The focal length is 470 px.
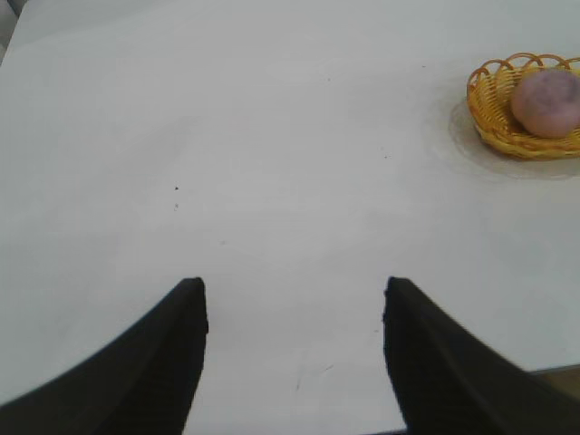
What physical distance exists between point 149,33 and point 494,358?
586mm

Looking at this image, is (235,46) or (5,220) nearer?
(5,220)

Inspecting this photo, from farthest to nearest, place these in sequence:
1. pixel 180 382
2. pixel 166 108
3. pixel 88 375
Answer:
pixel 166 108 > pixel 180 382 > pixel 88 375

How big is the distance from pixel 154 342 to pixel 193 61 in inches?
19.91

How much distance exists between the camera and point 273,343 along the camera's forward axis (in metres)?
0.359

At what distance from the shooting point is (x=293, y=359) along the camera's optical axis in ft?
1.154

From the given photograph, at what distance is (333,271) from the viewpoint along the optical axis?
391mm

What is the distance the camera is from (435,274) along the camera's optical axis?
388 millimetres

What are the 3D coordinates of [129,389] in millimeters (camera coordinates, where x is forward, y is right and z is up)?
(72, -25, -28)

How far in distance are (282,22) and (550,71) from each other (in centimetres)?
31.1

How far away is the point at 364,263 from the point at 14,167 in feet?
1.149

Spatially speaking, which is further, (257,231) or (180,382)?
(257,231)

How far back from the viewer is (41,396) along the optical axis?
0.070m

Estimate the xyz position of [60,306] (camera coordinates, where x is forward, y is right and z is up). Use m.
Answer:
(0.379, -0.189, -0.081)

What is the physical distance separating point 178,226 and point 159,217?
0.065 feet

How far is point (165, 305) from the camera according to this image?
0.102 meters

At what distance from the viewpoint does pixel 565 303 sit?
37.1cm

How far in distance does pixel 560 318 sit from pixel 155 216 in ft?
1.134

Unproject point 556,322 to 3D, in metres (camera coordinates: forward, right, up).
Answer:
(0.363, 0.200, -0.090)

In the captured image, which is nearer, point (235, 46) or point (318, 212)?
point (318, 212)

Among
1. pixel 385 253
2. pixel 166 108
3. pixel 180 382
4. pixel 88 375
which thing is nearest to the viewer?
pixel 88 375

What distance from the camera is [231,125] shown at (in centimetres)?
48.7

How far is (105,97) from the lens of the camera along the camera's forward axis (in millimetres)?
513
